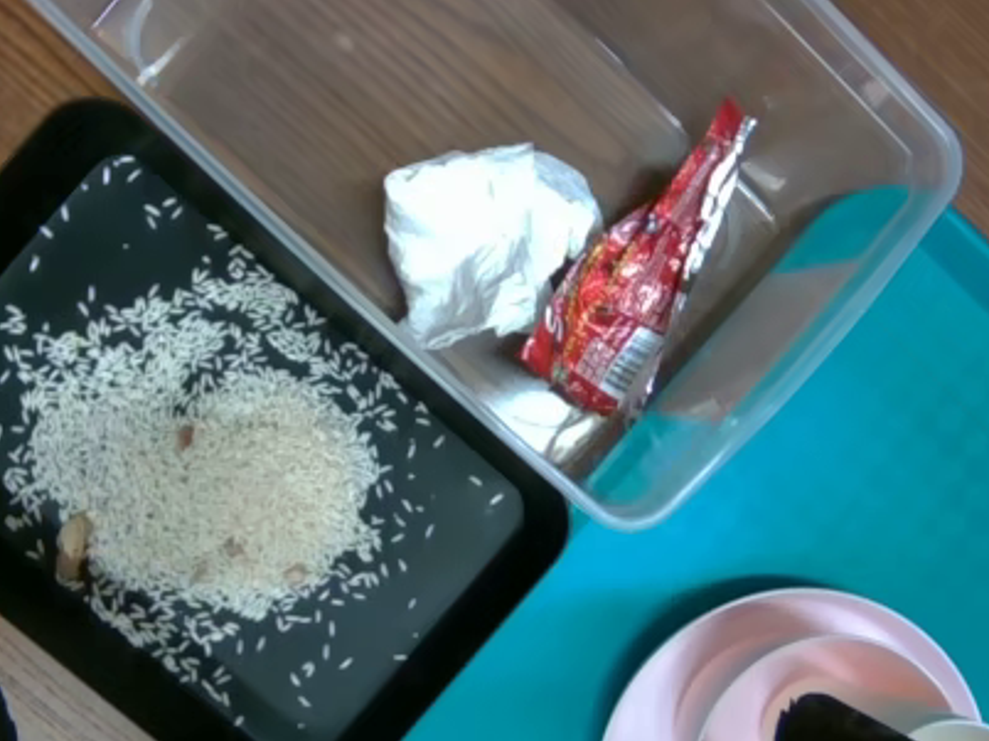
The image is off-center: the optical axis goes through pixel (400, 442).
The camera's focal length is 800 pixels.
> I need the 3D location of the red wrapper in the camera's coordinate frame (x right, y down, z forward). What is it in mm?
[80, -41, 328]
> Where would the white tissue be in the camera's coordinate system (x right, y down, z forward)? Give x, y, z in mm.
[35, -90, 310]
